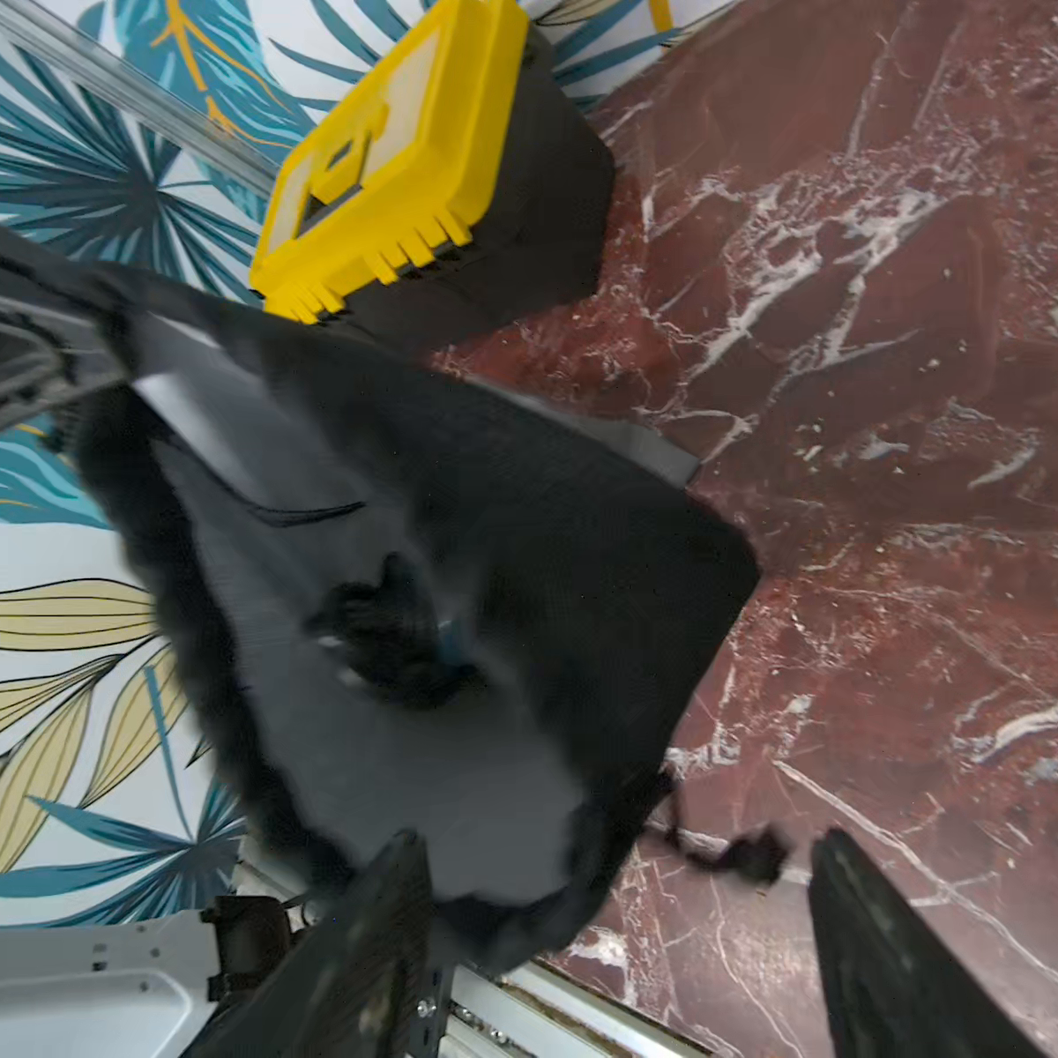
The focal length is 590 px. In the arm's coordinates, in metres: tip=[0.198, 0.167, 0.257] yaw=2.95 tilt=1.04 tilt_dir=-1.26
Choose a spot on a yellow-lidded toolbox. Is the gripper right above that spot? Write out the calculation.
Yellow-lidded toolbox: pixel (443, 192)
Going straight down, the gripper lands at: (957, 813)
Gap right in the image: about -0.219 m
Gap up in the image: about 0.364 m
Image right, in the arm's axes = (cos(yaw), sin(yaw)) = (cos(2.95), sin(2.95)) = (-0.982, 0.190)
Image up, in the arm's axes = (-sin(yaw), cos(yaw)) = (-0.190, -0.982)
Move = gap right * image right + gap up * image up = -0.219 * (-0.982, 0.190) + 0.364 * (-0.190, -0.982) = (0.146, -0.399) m
Goal = tip + move = (0.198, 0.167) + (0.146, -0.399) = (0.344, -0.232) m
Length of the move = sqrt(0.146^2 + (-0.399)^2) = 0.425 m
Lined up (within 0.02 m)? 0.425 >= 0.02, so no
